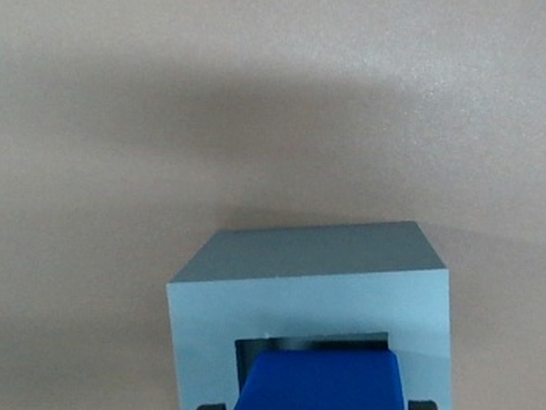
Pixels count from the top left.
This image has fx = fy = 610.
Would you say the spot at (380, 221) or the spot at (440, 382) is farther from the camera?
spot at (380, 221)
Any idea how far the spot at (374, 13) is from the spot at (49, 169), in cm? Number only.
15.5
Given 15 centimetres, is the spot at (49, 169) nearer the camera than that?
No
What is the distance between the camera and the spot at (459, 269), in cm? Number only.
26.3
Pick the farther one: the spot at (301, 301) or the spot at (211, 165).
spot at (211, 165)
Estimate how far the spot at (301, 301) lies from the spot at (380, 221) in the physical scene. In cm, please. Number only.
8.7
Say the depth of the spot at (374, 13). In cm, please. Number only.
25.0
